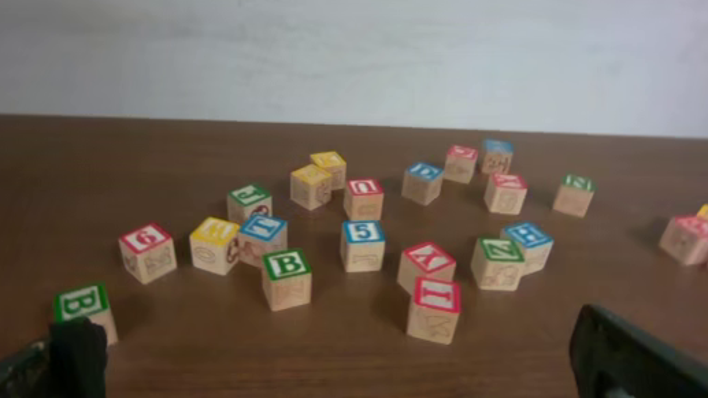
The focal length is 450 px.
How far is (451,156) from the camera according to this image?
0.502 m

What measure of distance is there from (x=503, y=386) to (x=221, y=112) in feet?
1.586

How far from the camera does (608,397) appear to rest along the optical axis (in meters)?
0.083

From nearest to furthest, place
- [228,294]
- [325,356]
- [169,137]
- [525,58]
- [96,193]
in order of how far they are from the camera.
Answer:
[325,356] < [228,294] < [96,193] < [169,137] < [525,58]

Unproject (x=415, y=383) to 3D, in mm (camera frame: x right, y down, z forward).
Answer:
(38, 116, 287)

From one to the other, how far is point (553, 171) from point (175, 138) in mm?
472

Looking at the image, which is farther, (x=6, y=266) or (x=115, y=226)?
(x=115, y=226)

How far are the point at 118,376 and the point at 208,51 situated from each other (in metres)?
0.421

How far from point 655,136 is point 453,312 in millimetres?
560

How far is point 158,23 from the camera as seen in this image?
53.5 cm

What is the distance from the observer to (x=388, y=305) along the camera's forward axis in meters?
0.342

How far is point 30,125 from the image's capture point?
555 millimetres

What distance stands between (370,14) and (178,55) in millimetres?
253

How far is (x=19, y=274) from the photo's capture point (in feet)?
1.087

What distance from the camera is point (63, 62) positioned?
0.550 metres

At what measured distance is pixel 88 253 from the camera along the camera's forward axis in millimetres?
359

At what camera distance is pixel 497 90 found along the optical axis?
0.620 meters

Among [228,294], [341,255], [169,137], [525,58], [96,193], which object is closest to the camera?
[228,294]

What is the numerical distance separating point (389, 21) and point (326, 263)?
0.339m

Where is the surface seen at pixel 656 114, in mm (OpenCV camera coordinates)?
(433, -122, 658)

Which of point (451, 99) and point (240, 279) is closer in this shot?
point (240, 279)

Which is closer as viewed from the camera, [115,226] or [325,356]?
[325,356]

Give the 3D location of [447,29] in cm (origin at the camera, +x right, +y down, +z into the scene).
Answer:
(11.8, -21.7, 56.8)
